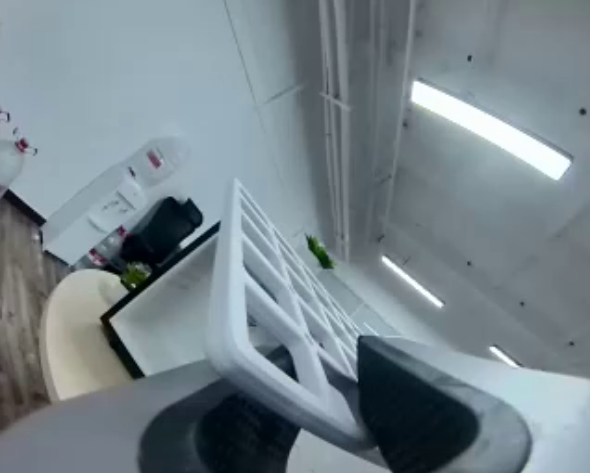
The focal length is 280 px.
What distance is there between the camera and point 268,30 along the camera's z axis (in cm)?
201.9

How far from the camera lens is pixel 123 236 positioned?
2279 mm

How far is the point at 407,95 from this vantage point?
6.678ft

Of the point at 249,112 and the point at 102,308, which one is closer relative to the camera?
the point at 102,308

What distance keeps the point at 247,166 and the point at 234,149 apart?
28.6 centimetres

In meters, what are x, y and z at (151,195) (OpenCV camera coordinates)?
(-1.284, -0.343, 2.382)

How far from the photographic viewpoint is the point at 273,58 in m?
2.24

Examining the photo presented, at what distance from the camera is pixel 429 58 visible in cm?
221.9

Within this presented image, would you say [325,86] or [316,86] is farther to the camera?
[316,86]

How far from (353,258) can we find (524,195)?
357.3cm

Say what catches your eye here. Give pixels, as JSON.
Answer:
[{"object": "shelf", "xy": [269, 306]}]

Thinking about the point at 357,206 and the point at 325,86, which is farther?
the point at 357,206

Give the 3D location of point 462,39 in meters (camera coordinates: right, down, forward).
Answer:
(1.431, -1.695, 1.825)

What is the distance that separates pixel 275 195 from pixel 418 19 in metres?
2.54

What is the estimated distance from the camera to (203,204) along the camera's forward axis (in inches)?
112.78

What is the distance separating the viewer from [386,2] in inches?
71.59

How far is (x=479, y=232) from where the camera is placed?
11.207 feet

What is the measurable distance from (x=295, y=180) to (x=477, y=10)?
2728 mm
